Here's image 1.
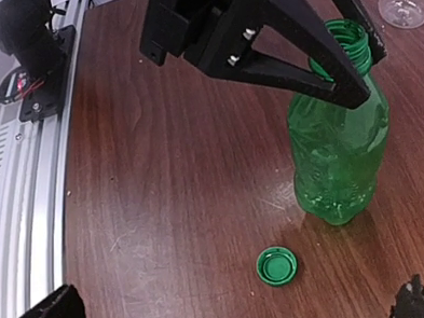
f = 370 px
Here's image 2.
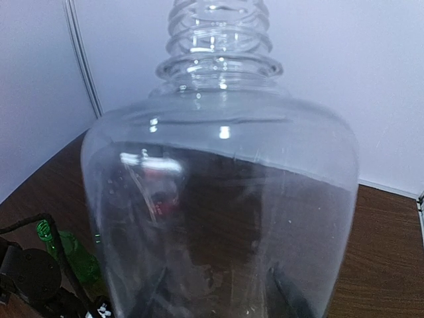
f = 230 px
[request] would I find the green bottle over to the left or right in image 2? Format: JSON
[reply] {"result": "left"}
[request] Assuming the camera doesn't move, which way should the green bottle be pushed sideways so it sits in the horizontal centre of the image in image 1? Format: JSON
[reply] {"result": "left"}
